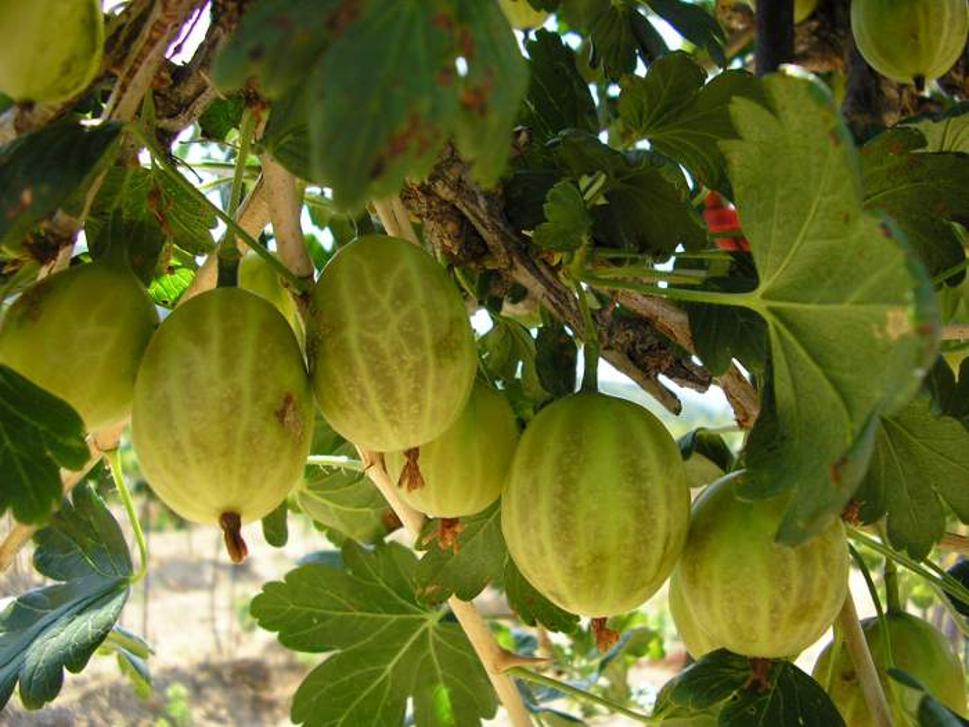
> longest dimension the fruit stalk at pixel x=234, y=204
The maximum extent of the fruit stalk at pixel x=234, y=204 is roughly 2.0 cm.
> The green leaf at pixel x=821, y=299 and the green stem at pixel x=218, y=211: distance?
Taking depth into account, the green leaf at pixel x=821, y=299 and the green stem at pixel x=218, y=211 are 6.7 cm apart.
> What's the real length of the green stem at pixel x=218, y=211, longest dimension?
Along its longest axis, the green stem at pixel x=218, y=211 measures 2.7 cm.
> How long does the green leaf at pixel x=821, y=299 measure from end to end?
The actual length of the green leaf at pixel x=821, y=299 is close to 4.5 cm.
